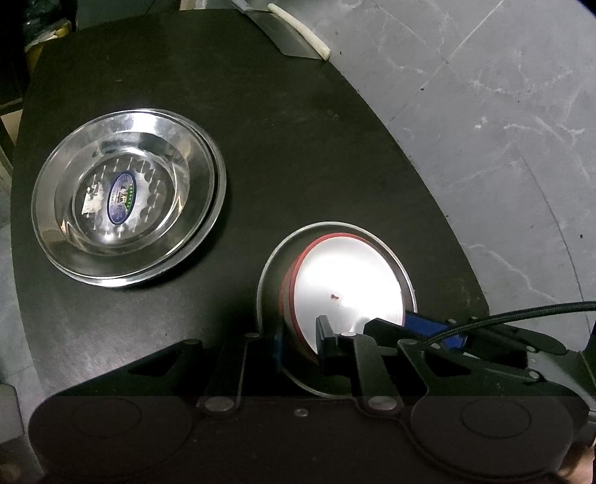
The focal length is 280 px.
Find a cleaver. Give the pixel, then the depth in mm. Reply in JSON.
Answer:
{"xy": [295, 38], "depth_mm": 391}

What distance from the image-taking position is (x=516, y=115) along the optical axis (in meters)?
0.218

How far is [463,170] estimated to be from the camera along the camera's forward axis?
309 millimetres

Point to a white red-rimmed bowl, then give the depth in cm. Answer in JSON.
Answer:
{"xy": [346, 287], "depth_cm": 18.2}

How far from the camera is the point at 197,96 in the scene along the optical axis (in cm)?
26.7

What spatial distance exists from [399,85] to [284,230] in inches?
11.17

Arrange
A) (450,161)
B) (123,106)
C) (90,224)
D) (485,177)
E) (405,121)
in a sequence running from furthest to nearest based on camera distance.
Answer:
(405,121) > (450,161) > (485,177) > (123,106) > (90,224)

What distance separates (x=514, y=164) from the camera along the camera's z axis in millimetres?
247

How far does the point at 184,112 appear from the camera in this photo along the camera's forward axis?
25.3 cm

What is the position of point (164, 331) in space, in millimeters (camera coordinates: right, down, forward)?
(-102, 56, 183)

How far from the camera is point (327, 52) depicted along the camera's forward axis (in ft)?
1.258

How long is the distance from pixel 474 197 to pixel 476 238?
2.25 inches

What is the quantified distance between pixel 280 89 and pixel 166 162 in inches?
7.83

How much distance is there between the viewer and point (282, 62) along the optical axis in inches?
13.73

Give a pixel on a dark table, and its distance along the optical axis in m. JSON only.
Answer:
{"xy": [260, 149], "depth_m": 0.272}

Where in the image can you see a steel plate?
[267,283]

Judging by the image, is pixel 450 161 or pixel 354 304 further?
pixel 450 161

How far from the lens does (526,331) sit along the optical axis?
16.0 cm

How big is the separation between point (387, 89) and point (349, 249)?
313mm

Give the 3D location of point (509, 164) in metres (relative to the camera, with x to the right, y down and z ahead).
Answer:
(0.247, -0.111, 0.253)

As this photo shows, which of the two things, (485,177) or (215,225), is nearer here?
(215,225)
